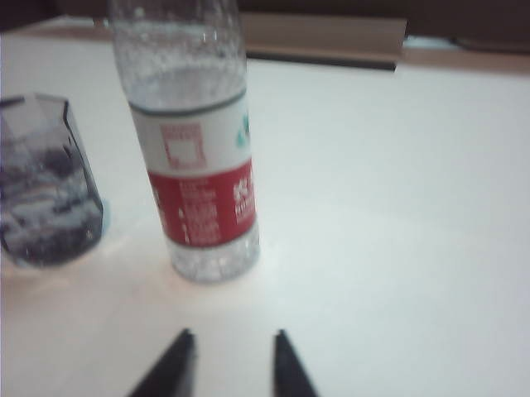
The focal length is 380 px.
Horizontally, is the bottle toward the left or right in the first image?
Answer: Left
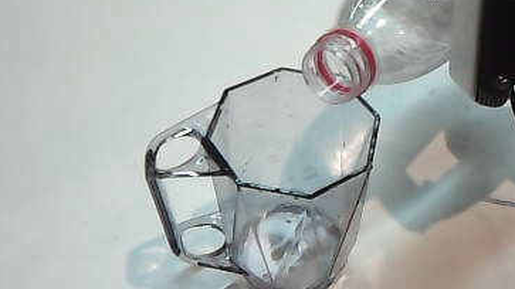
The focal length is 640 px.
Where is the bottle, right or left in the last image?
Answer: Right
